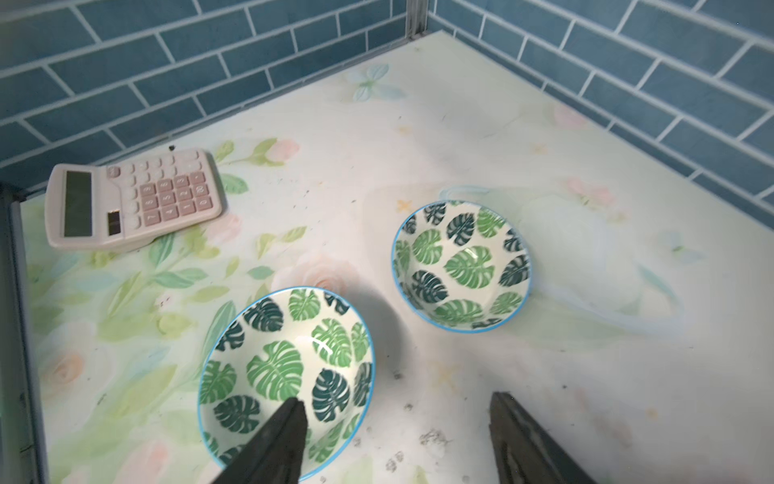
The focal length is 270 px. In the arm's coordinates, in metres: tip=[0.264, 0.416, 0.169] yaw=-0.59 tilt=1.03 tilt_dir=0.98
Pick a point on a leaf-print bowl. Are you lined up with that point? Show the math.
Leaf-print bowl: at (294, 347)
Spot straight below the gripper: (388, 421)
Offset right in the image ≈ -0.087 m
Offset up in the image ≈ 0.053 m
Image right, in the arm's axes = (cos(yaw), sin(yaw)) = (cos(-0.59), sin(-0.59)) = (0.831, -0.556)
Image up, in the arm's axes = (-sin(yaw), cos(yaw)) = (0.556, 0.831)
Move = offset right × image right + offset up × image up = -0.087 × (0.831, -0.556) + 0.053 × (0.556, 0.831) = (-0.043, 0.092) m
Target = tip + move = (0.264, 0.416) + (-0.043, 0.092) = (0.221, 0.508) m
Length of the move = √((-0.043)² + 0.092²) = 0.102 m
Lined up (within 0.02 m)? 0.102 ≥ 0.02, so no
